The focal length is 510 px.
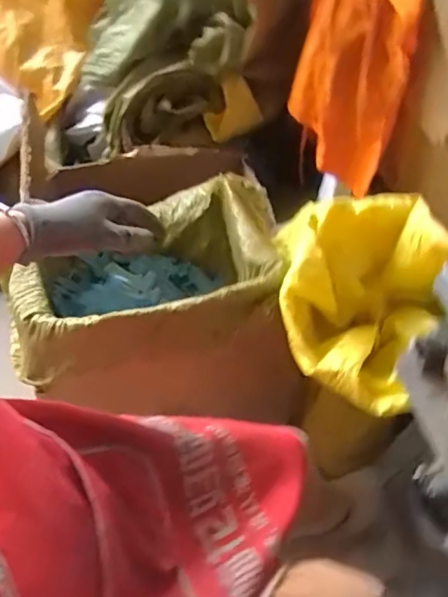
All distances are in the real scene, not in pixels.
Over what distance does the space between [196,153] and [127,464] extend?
2.891 ft

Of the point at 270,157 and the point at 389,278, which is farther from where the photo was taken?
the point at 270,157

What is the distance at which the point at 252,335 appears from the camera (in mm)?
774

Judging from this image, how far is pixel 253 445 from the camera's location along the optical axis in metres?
0.582

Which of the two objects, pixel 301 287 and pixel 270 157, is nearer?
pixel 301 287

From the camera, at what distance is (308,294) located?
733mm

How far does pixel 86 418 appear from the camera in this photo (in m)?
0.504

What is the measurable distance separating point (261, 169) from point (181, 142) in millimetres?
206

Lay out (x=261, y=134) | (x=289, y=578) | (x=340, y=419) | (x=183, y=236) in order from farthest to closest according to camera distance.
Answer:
(x=261, y=134), (x=183, y=236), (x=340, y=419), (x=289, y=578)

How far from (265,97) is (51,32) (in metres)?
0.593

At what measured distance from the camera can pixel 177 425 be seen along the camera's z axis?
0.581 m

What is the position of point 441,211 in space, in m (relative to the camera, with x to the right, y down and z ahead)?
(0.360, -0.143, 0.858)

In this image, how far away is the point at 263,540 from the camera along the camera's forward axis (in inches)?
20.40

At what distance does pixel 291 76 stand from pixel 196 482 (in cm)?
82.3

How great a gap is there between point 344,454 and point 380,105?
613 millimetres

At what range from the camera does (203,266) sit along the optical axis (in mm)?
1156

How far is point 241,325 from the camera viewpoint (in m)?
0.773

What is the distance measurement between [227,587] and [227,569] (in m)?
0.018

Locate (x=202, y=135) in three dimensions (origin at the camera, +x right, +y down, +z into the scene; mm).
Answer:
(-51, -385, 1231)

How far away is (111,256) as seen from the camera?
3.661ft

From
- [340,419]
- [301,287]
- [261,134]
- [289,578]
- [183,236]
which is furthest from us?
[261,134]

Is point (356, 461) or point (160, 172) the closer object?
point (356, 461)

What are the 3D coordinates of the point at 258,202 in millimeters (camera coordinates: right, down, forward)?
(64, -177, 960)
